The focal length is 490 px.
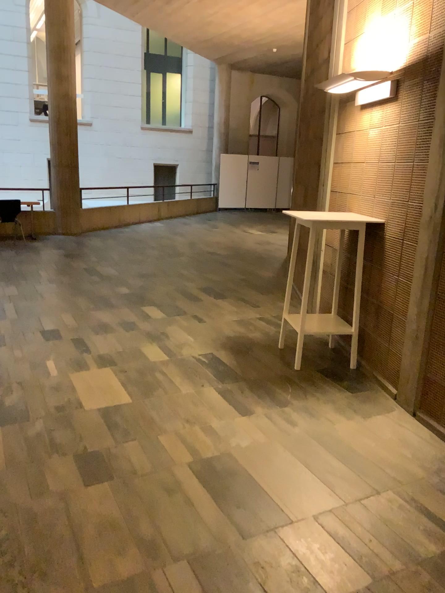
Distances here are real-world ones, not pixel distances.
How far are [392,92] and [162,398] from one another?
8.54 ft

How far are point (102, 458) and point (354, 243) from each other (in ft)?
8.17

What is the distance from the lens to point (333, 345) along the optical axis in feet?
14.1

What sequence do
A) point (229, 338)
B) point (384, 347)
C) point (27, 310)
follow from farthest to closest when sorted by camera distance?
point (27, 310) > point (229, 338) > point (384, 347)

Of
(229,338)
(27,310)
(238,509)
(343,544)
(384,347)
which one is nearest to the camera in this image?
(343,544)

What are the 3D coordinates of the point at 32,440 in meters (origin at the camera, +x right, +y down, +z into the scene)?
(-1.05, 0.80, 2.70)

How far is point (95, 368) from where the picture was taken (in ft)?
12.1

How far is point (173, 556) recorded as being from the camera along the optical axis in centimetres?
195

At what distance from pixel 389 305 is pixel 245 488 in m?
1.74

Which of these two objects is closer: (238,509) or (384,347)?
(238,509)

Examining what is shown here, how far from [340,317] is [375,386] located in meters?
0.74

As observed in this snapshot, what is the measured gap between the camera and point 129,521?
2.13 m

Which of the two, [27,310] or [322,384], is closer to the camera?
[322,384]

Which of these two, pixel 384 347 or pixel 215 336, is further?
pixel 215 336

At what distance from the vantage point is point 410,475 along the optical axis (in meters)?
2.55

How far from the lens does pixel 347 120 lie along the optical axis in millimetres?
4219

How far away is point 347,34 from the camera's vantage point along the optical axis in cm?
420

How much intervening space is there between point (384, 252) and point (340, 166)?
1.23m

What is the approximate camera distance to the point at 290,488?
7.86 feet

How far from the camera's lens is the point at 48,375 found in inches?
139

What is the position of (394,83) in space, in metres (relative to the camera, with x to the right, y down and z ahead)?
(1.16, -1.44, 3.36)

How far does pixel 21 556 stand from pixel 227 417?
1.43 meters

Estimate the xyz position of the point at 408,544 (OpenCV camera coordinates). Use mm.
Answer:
(777, 1052, 2080)
